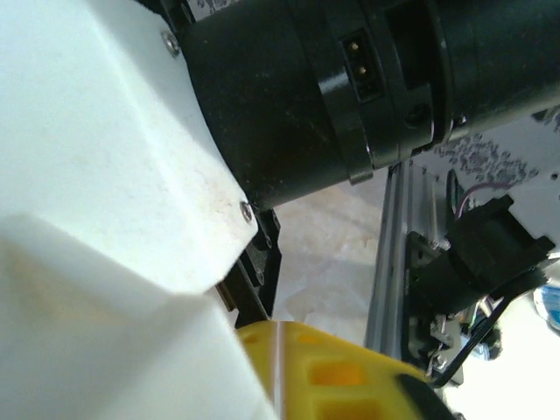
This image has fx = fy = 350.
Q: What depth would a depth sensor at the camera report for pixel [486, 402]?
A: 35.0 centimetres or so.
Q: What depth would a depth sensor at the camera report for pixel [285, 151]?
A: 8.4 centimetres or so.
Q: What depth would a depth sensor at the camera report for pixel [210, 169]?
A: 7.2 centimetres or so.
